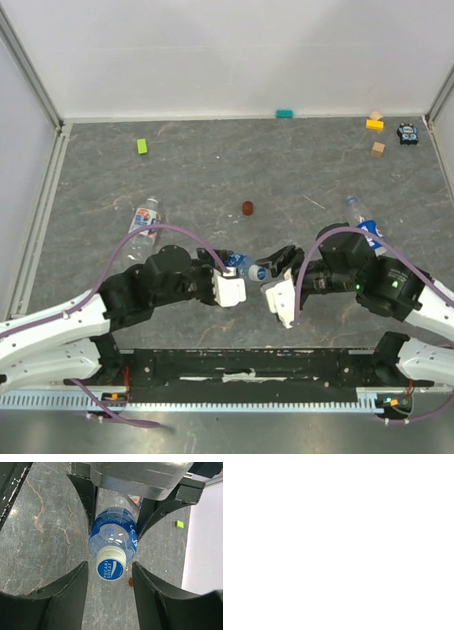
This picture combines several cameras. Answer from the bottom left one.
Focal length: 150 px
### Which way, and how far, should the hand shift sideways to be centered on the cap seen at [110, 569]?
1 mm to the right or so.

